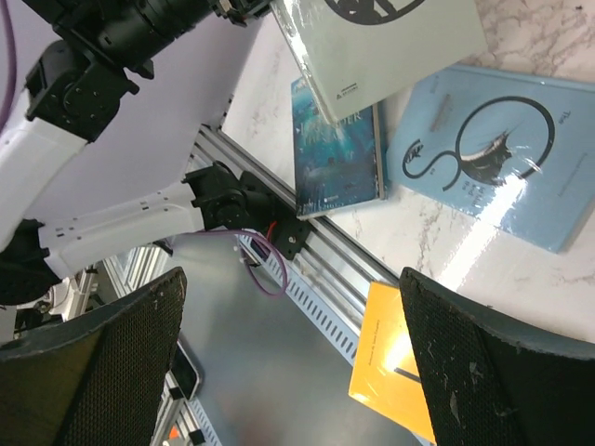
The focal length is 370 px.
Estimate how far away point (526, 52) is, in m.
0.367
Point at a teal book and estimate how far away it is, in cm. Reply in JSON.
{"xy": [339, 166], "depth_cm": 48.5}
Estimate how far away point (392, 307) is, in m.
0.434
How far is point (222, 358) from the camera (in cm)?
69.0
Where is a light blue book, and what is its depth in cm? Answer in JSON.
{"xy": [496, 144], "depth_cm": 36.9}
